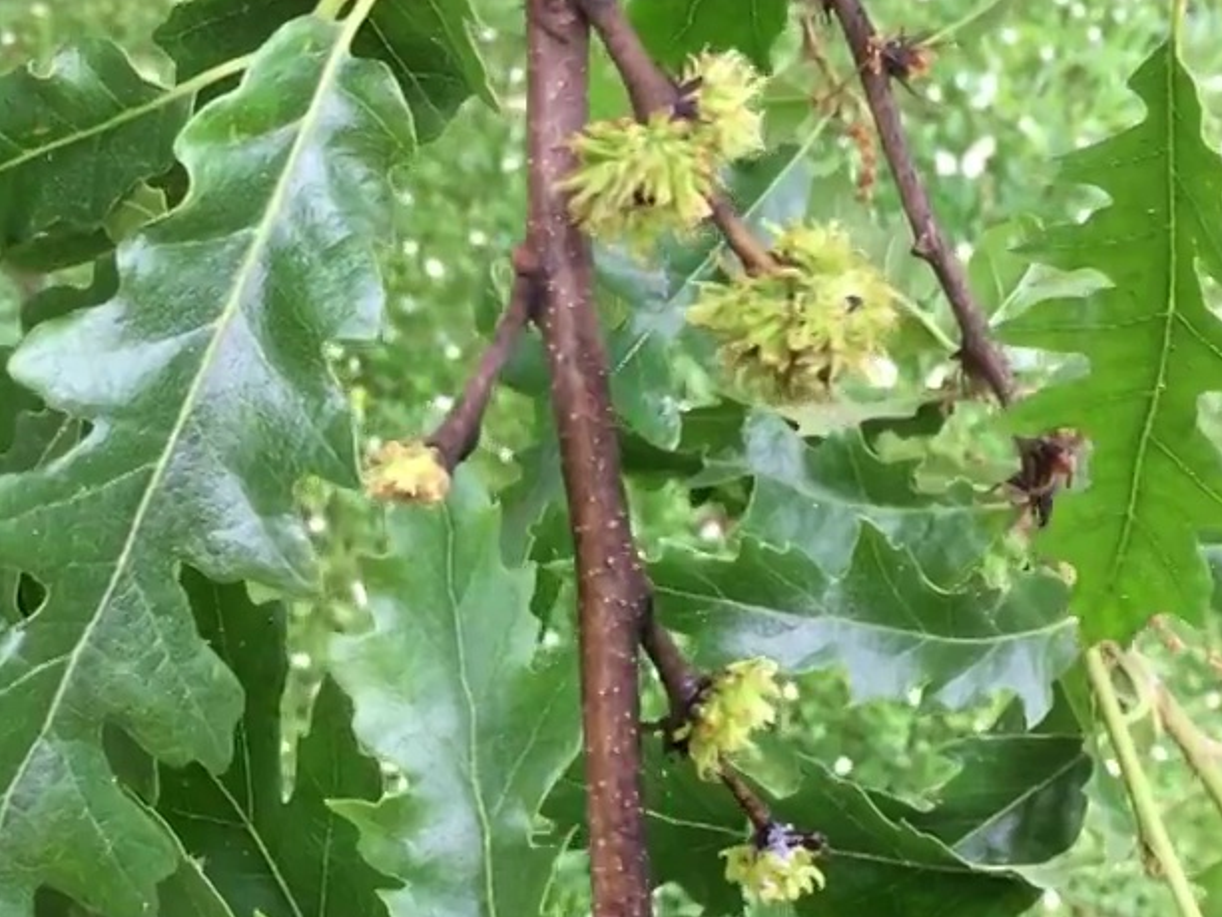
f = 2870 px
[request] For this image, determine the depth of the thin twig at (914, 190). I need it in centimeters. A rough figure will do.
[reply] approx. 36 cm
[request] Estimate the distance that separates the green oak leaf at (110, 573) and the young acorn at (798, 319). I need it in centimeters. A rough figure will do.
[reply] approx. 7 cm
